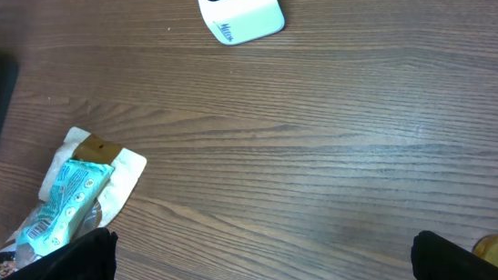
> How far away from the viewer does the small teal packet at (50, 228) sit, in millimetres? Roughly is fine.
359 mm
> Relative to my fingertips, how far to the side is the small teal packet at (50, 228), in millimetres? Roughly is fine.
273 mm left
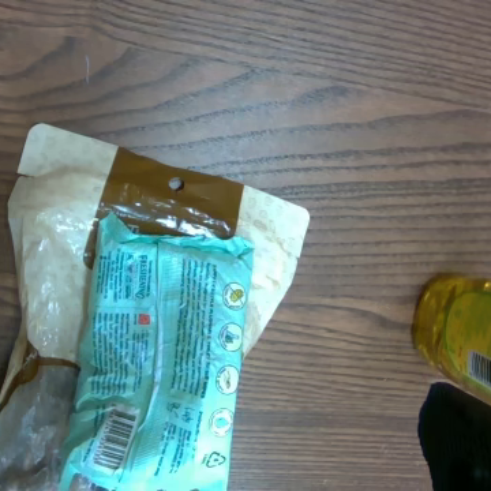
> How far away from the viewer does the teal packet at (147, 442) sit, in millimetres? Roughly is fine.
197 mm
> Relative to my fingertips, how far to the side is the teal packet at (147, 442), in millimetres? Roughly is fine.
23 mm left
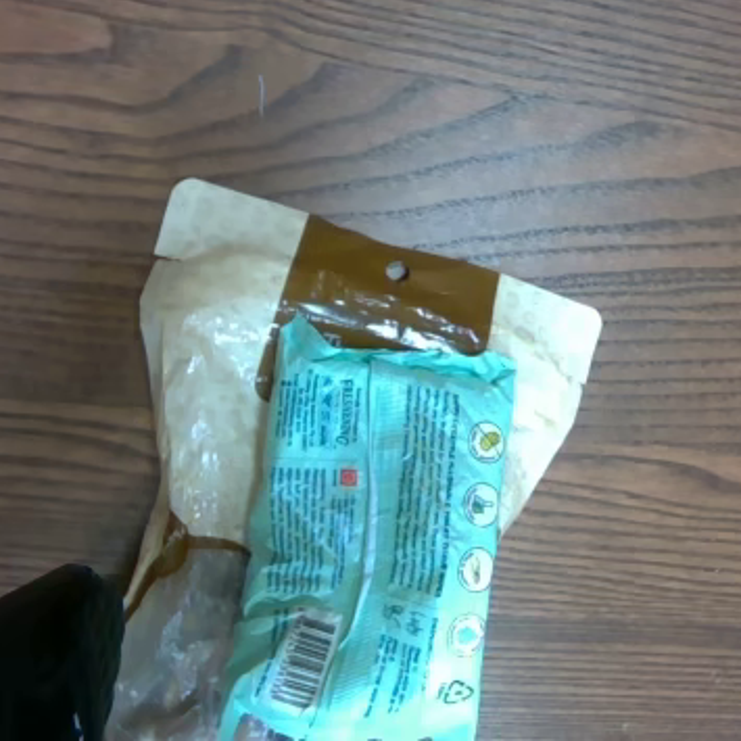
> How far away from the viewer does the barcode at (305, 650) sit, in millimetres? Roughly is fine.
197 mm
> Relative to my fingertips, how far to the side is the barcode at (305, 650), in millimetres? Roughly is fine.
37 mm left
